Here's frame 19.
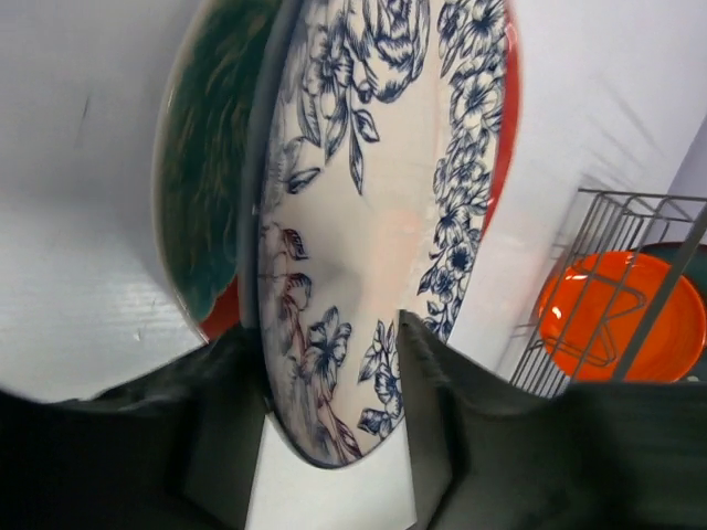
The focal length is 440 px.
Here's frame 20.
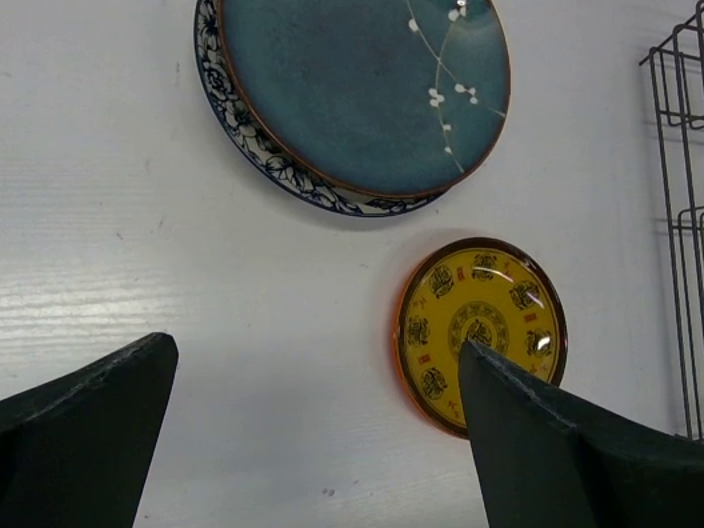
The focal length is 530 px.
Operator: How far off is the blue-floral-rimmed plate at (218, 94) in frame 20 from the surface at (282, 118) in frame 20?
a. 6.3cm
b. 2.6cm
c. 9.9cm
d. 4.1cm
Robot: d.
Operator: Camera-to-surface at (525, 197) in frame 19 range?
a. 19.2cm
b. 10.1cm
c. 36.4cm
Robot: c.
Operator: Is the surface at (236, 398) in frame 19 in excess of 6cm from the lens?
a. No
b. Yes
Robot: b.
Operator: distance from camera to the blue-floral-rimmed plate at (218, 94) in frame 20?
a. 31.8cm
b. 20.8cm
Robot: a.
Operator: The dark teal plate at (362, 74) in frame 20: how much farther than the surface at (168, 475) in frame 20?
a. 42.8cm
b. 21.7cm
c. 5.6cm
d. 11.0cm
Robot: c.
